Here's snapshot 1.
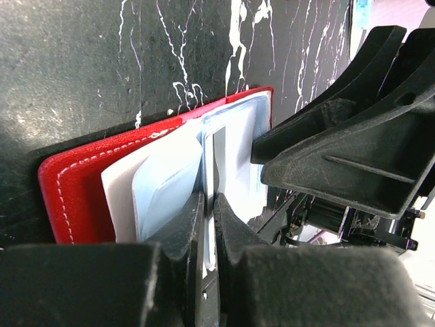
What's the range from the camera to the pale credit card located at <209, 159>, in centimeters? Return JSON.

{"answer_cm": 13.6}

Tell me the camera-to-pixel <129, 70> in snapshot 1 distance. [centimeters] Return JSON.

{"answer_cm": 9.3}

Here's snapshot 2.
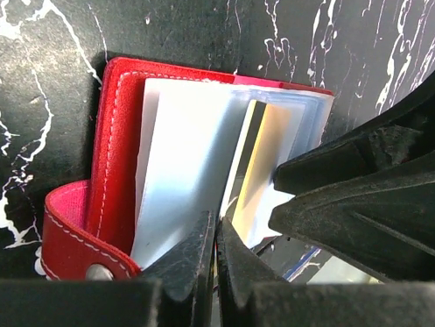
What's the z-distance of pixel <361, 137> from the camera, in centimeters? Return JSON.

{"answer_cm": 17.6}

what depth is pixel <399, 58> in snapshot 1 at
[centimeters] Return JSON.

{"answer_cm": 16.5}

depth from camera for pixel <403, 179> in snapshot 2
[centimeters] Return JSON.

{"answer_cm": 13.4}

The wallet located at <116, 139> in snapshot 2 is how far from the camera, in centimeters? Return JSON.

{"answer_cm": 11.3}

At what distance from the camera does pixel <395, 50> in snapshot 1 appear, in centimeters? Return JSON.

{"answer_cm": 16.4}

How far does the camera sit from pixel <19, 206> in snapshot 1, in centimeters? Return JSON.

{"answer_cm": 7.4}

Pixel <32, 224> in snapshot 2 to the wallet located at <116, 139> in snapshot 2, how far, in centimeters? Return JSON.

{"answer_cm": 3.8}

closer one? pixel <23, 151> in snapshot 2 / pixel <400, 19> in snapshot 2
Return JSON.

{"answer": "pixel <23, 151> in snapshot 2"}

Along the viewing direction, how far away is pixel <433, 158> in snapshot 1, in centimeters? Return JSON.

{"answer_cm": 13.3}

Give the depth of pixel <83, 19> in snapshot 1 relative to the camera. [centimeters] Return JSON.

{"answer_cm": 7.5}

